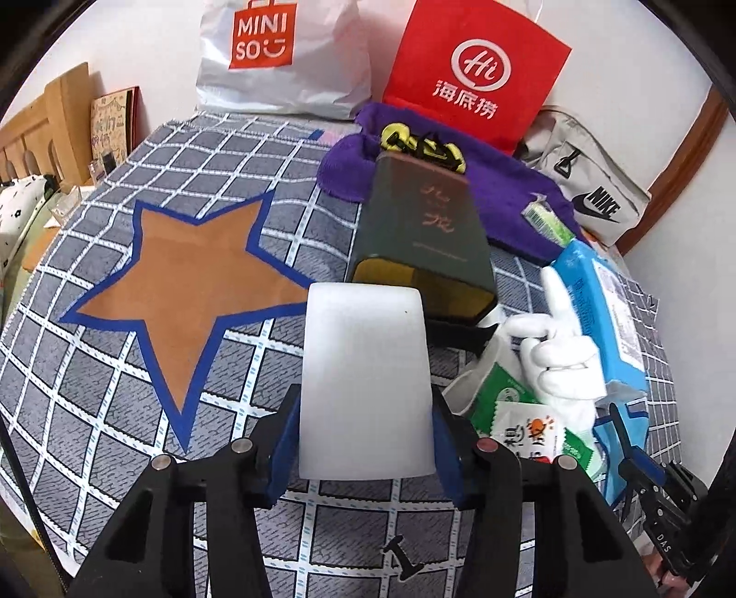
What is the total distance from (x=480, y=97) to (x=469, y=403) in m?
0.407

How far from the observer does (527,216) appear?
30.6 cm

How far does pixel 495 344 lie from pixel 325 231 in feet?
0.468

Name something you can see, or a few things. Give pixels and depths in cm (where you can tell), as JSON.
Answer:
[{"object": "dark green box", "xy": [423, 249], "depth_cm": 13.4}, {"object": "orange star", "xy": [184, 295], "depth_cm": 15.2}, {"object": "purple towel", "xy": [506, 193], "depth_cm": 33.4}, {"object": "white Miniso bag", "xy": [276, 55]}, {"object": "red paper bag", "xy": [469, 74]}, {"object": "white foam block", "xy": [364, 382], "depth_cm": 10.2}]

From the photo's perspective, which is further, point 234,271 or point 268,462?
point 234,271

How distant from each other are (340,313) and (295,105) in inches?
12.96

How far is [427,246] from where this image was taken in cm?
13.6

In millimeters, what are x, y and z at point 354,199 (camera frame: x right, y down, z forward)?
(-8, -104, 231)

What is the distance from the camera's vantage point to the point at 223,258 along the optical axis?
0.171 m

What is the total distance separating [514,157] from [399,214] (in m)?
0.412

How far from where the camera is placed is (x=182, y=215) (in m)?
0.180

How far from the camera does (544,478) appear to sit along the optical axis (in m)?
0.061

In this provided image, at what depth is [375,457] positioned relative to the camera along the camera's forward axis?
0.093 meters

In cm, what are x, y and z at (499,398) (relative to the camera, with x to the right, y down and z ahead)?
(8.1, 4.7, 15.0)

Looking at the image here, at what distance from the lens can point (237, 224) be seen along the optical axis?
18.7 centimetres

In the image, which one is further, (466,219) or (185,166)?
(185,166)

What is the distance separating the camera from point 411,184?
16.5cm

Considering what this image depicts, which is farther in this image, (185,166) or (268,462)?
(185,166)
